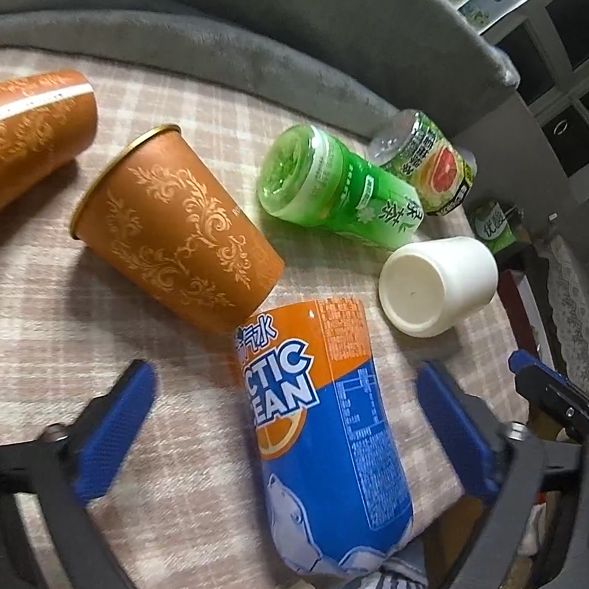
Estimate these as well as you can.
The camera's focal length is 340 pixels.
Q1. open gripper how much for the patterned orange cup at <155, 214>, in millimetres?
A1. 56

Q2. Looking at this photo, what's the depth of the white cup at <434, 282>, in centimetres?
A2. 21.2

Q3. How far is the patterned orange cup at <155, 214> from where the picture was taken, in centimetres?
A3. 12.0

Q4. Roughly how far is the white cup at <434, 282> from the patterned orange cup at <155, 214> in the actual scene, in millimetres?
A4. 178

